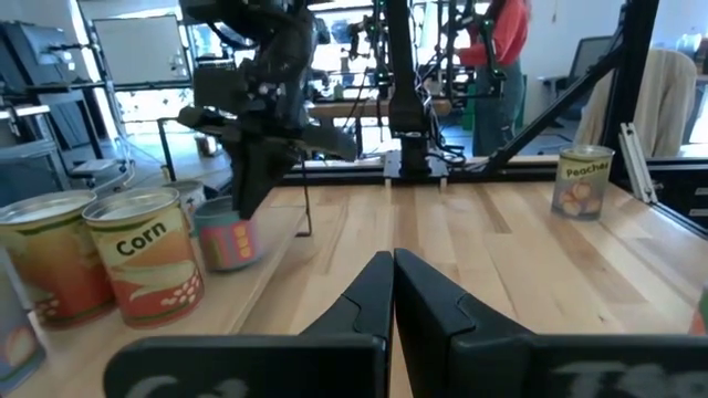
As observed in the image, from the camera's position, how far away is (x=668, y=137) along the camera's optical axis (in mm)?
1887

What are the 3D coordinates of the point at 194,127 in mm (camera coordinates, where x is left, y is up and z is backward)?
(159, 73, -346)

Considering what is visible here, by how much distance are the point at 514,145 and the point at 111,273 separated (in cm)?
64.5

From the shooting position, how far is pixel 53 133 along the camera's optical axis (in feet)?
10.233

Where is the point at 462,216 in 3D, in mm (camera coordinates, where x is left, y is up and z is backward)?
(-165, -21, -560)

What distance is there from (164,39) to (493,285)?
405.7 cm

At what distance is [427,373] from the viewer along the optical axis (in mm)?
73

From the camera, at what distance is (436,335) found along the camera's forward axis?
2.59 inches

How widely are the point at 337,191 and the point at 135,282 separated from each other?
0.445m

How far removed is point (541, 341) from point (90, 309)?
1.197 feet

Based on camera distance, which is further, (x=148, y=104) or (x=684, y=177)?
(x=148, y=104)

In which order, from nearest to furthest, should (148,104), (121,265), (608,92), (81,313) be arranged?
(121,265) → (81,313) → (608,92) → (148,104)

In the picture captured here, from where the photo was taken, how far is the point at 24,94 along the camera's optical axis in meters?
3.079

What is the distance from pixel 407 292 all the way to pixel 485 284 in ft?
1.119

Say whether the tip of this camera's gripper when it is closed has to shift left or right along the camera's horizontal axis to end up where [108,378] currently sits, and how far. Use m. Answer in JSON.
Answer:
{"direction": "left", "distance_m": 0.036}

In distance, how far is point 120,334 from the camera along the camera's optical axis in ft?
0.943

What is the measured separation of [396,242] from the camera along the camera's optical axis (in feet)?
1.616

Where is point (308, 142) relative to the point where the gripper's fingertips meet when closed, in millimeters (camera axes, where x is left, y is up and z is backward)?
(54, 73, -208)

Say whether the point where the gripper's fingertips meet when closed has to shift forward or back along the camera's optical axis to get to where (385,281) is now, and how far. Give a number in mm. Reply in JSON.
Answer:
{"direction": "back", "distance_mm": 28}

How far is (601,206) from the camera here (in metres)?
0.522

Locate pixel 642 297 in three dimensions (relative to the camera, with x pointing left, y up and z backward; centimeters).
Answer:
(-28.7, -9.7, -35.8)

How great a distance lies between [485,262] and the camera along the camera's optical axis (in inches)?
17.16

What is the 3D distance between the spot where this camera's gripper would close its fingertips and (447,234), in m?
0.413

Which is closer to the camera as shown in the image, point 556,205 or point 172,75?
point 556,205

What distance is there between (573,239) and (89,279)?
54.1 centimetres

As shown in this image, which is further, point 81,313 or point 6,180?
point 6,180

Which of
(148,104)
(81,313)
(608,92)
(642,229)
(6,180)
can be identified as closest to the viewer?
(81,313)
